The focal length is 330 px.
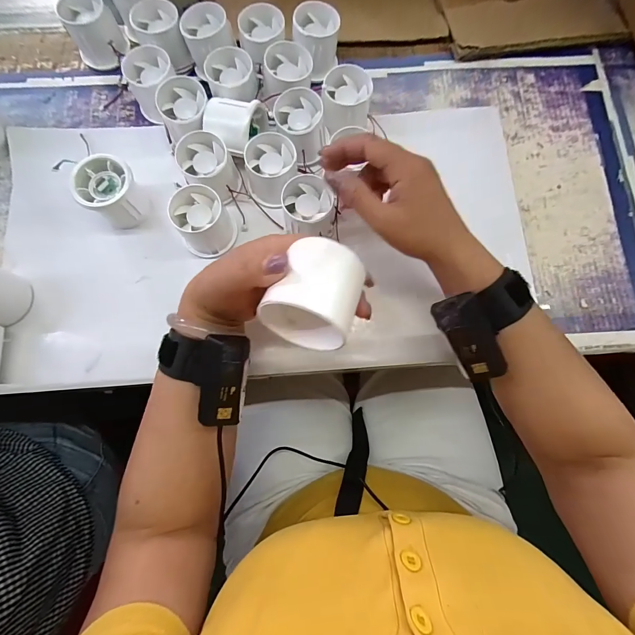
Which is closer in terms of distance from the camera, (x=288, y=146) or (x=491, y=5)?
(x=288, y=146)

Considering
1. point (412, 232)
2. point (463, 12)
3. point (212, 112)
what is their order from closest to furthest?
point (412, 232) < point (212, 112) < point (463, 12)

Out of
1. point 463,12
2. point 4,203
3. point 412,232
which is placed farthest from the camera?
point 463,12

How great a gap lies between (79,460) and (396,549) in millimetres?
479

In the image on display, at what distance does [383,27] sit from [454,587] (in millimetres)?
568

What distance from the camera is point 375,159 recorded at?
0.844ft

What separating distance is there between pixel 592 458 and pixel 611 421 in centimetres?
3.2

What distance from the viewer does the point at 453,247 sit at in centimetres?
25.1

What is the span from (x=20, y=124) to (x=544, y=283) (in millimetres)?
619

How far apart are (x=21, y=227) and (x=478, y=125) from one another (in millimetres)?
526

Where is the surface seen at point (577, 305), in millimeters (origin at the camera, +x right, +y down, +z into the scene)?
(273, -13, 345)

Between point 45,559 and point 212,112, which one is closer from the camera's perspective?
point 212,112

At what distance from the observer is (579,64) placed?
400 mm

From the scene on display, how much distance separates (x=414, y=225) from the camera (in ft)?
0.807

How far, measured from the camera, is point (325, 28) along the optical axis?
368 millimetres

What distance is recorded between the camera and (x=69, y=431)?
1.666 feet

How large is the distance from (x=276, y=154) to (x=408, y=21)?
0.267 meters

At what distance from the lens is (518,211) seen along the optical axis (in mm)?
364

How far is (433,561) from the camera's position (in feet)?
0.689

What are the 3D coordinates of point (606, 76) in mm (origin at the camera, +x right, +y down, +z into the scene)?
(349, -291, 397)

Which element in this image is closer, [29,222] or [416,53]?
[29,222]

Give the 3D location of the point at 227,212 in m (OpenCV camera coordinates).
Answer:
(-0.094, -0.109, 0.342)

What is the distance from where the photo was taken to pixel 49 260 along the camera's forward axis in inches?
13.63
